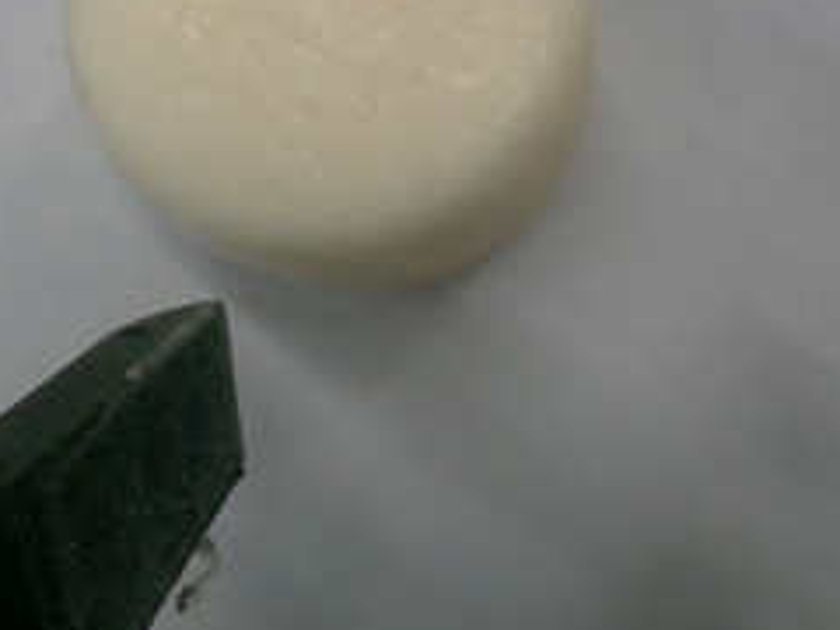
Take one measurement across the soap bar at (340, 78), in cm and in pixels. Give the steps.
Actual size ≈ 5.9 cm
Opposite edges: (78, 78), (589, 78)
Size in pixels = 589 - 78 = 511 px
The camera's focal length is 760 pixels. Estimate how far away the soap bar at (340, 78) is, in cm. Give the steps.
Depth = focal length * actual size / size in pixels = 760 * 5.9 / 511 = 8.8 cm
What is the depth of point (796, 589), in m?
0.112
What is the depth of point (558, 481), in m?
0.113
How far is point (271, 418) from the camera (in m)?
0.114
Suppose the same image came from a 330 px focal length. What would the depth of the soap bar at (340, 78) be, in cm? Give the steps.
Depth = focal length * actual size / size in pixels = 330 * 5.9 / 511 = 3.8 cm
